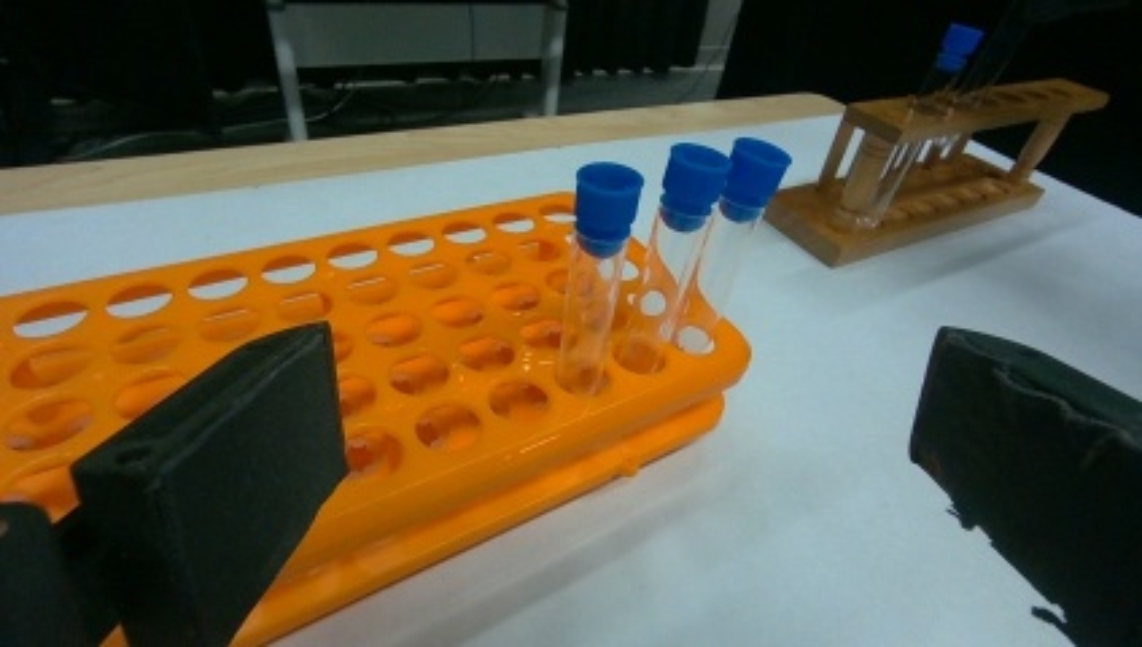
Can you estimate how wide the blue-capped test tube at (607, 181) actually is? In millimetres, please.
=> 14 mm
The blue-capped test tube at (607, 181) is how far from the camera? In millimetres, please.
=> 144 mm
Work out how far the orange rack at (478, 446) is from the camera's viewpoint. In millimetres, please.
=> 158 mm
